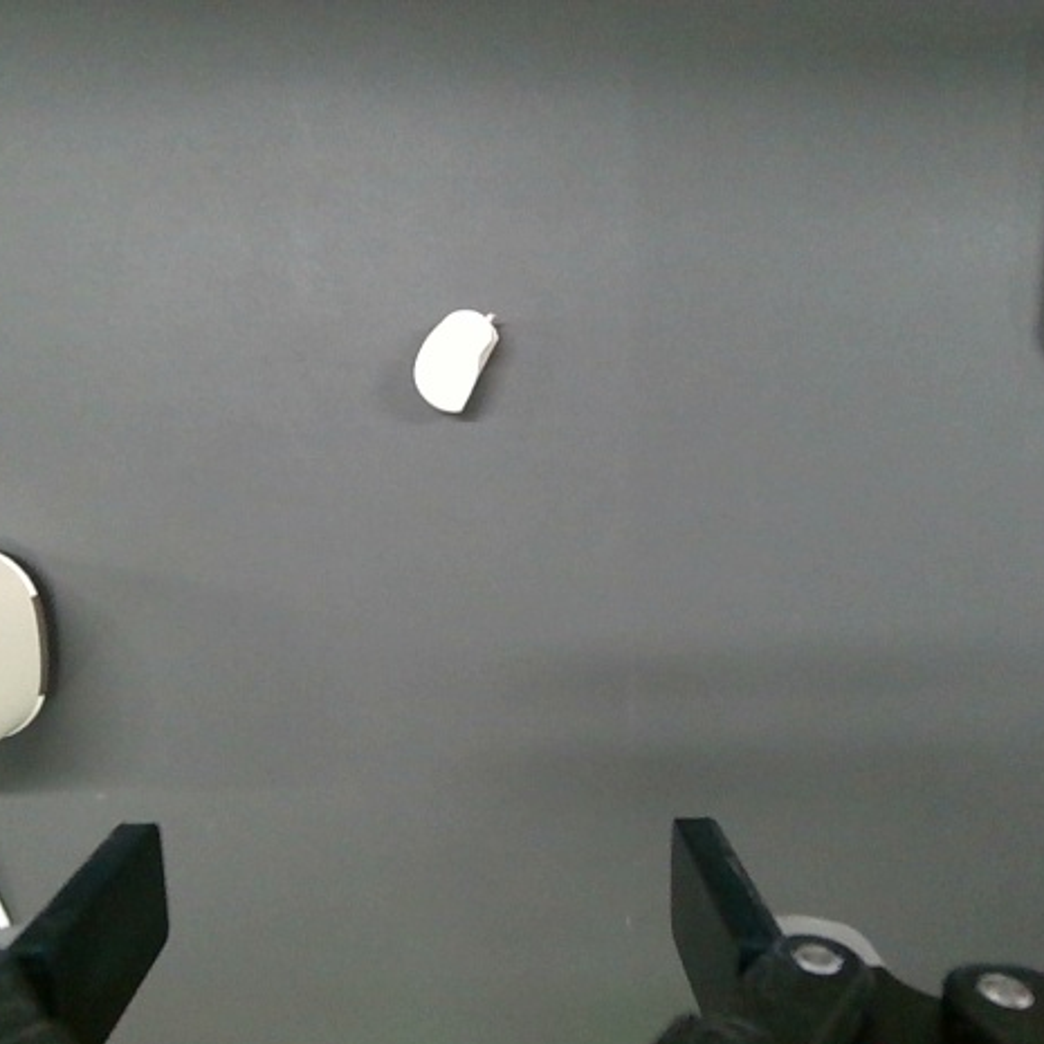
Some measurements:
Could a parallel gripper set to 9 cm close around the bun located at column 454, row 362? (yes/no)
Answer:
Yes
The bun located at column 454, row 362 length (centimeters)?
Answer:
6.6 cm, roughly.
